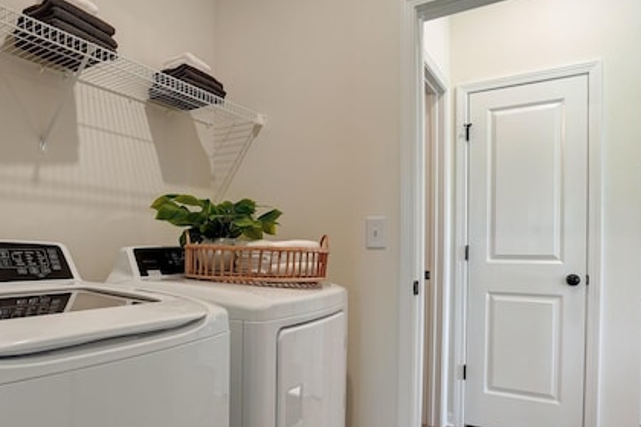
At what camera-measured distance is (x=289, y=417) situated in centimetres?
121

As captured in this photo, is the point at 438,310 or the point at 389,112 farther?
the point at 438,310

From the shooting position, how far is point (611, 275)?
8.25ft

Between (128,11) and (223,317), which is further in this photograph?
(128,11)

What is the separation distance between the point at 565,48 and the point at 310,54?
151 cm

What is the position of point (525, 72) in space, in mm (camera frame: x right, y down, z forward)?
(1120, -771, 2800)

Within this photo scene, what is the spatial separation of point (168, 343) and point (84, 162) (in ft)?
3.59

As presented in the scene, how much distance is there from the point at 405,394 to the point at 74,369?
1.37m

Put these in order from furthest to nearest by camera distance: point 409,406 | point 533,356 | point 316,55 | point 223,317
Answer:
1. point 533,356
2. point 316,55
3. point 409,406
4. point 223,317

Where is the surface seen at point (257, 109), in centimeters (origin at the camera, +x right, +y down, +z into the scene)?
(-31, -49, 217)

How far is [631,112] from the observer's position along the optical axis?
8.35 ft

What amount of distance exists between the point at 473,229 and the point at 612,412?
3.76 ft

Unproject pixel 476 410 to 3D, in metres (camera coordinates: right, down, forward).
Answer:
(0.91, 1.17, 2.72)

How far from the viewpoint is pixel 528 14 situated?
9.26 ft

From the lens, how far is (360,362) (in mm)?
1808

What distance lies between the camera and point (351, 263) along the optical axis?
73.9 inches

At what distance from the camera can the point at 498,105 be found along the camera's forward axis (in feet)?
9.30

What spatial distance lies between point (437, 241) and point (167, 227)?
1561mm

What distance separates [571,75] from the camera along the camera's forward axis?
105 inches

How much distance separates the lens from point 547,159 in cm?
270

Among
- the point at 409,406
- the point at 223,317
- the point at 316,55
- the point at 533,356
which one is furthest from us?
the point at 533,356

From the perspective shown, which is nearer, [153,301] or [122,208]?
[153,301]

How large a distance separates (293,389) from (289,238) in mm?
893
